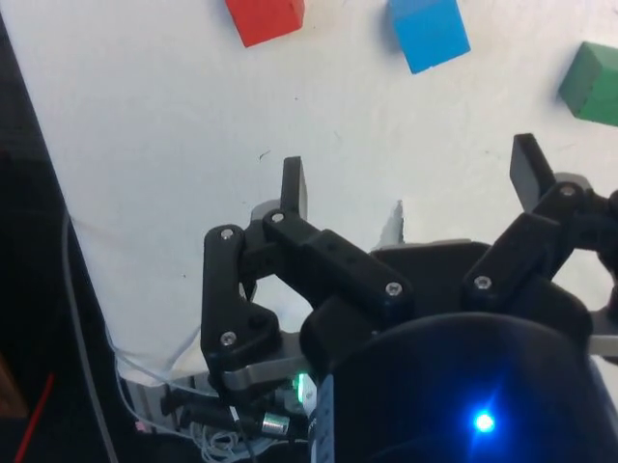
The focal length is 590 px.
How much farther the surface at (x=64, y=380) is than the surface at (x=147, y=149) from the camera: 0.496 m.
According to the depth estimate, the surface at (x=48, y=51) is 0.546 m from the camera.
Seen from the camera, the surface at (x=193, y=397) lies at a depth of 0.884 m.
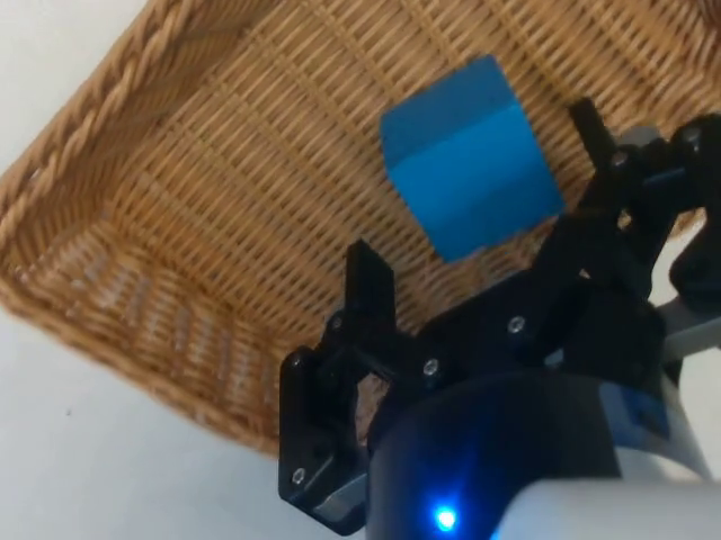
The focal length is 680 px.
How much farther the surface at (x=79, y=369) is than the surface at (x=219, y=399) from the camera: 0.065 m.
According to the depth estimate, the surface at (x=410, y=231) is 0.313 m from the camera.
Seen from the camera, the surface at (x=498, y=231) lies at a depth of 0.255 m.
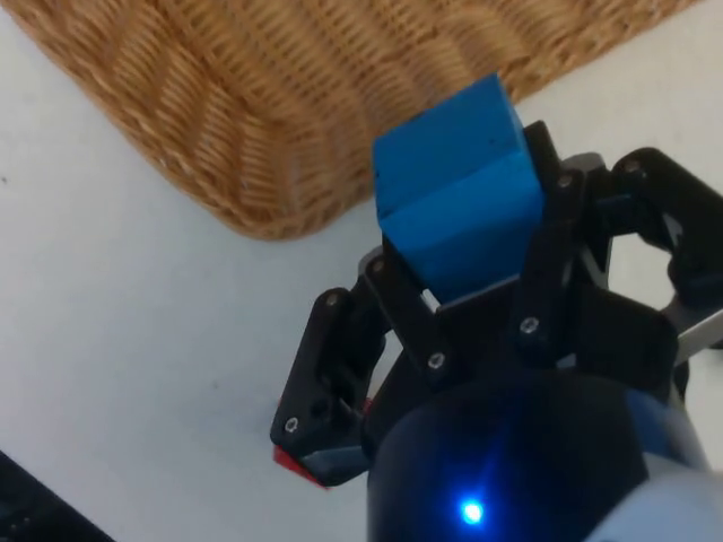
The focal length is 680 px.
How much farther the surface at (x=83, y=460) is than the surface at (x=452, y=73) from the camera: 0.208 m.
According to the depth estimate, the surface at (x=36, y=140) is 0.372 m from the camera.
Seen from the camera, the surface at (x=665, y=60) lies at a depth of 0.354 m.
